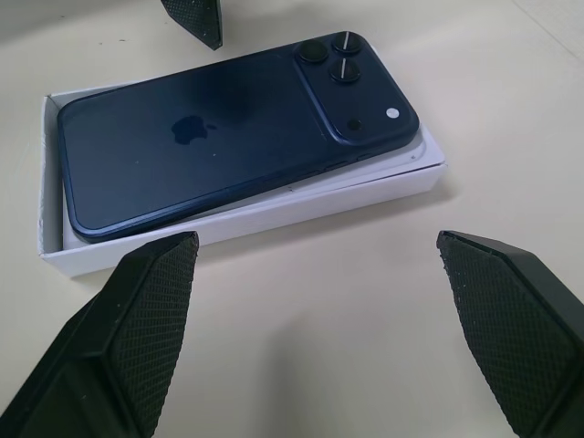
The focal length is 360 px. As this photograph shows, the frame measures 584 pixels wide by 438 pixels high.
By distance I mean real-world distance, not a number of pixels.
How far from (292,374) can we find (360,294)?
4.3cm

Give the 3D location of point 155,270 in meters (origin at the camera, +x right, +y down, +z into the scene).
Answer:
(-0.026, 0.010, 0.071)

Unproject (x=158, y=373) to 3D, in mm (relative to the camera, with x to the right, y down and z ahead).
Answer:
(-25, 30, 69)

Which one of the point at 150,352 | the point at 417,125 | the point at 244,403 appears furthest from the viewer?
the point at 417,125

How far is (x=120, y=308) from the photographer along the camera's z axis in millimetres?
61

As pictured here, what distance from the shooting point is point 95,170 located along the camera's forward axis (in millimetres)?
161

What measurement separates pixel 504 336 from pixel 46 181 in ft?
0.579

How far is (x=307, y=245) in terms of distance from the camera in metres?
0.161

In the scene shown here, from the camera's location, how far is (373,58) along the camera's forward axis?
19.8 cm

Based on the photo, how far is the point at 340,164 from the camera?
0.564 feet

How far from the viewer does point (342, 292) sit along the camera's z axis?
0.151 m

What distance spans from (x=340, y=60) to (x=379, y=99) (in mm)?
31

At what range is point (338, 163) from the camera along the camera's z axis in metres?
0.171

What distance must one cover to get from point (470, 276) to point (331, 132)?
0.358 ft

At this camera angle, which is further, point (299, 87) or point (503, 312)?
point (299, 87)

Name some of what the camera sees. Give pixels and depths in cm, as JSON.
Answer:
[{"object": "white box", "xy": [275, 214], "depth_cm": 15.9}]

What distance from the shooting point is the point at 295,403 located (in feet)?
0.429

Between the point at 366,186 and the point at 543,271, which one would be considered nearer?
the point at 543,271
